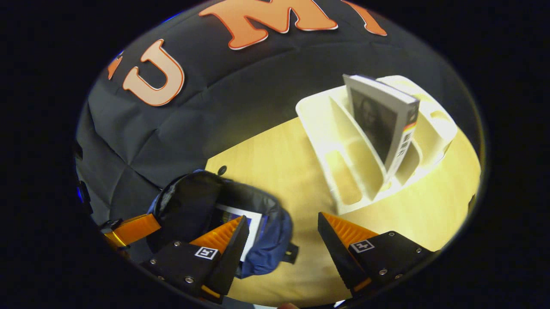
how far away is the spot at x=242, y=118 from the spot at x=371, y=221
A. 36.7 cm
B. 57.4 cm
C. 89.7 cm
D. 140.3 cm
B
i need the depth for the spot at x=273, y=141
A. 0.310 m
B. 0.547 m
B
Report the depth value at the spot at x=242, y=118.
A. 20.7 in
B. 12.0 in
A
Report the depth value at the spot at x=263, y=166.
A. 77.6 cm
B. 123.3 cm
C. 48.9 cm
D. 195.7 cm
C
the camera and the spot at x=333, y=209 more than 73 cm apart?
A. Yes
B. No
B
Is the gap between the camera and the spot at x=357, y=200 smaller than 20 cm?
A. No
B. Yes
A
